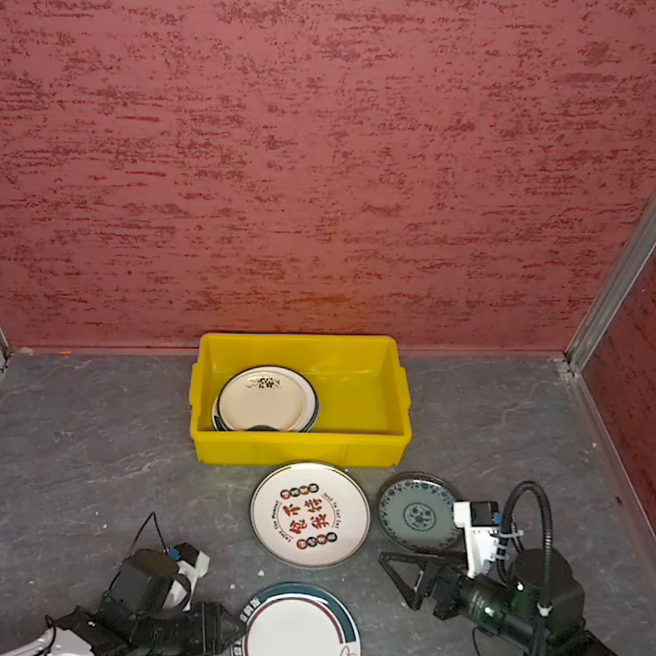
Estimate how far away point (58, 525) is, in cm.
99.4
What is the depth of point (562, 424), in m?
1.151
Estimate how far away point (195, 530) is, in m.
0.992
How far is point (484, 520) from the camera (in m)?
0.730
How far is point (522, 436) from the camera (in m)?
1.128
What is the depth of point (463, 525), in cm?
74.1
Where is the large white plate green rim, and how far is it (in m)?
(300, 651), 0.856 m
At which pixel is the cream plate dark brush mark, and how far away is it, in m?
(253, 397), 1.112 m
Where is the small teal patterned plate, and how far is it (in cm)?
(415, 512), 101.0 cm
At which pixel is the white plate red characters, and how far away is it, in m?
(311, 515), 1.004 m
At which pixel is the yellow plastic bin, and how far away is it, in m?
(364, 397), 1.150 m
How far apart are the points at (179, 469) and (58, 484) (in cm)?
20.6
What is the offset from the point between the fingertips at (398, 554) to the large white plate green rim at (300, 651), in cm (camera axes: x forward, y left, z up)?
4.8, 12.8, -14.8
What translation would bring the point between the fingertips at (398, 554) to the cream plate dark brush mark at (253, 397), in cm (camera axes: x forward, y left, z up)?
30.3, 19.8, 21.5
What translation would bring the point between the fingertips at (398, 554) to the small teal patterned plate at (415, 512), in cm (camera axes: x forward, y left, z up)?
20.2, -7.3, 2.2
